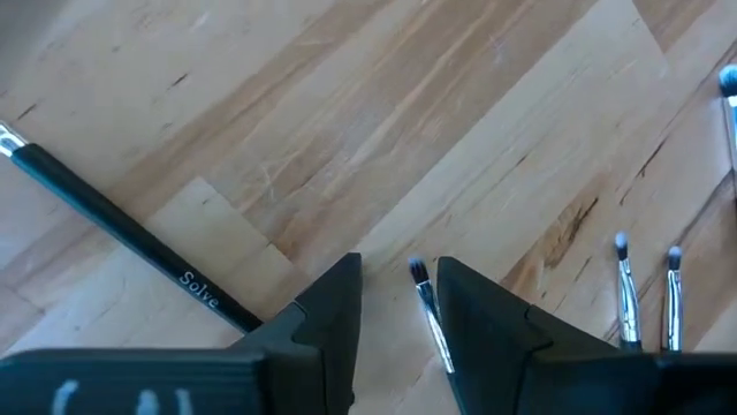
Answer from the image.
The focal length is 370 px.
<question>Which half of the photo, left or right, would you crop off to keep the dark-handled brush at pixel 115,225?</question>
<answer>Right</answer>
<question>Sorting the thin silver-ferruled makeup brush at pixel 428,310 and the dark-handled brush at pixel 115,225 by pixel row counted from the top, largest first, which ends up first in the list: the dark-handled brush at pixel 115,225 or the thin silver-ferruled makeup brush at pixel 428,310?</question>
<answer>The thin silver-ferruled makeup brush</answer>
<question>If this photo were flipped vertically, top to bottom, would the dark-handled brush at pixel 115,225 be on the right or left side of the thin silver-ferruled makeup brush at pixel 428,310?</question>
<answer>Left</answer>
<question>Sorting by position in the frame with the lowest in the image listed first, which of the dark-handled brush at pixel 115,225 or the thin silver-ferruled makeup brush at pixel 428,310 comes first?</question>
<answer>The thin silver-ferruled makeup brush</answer>
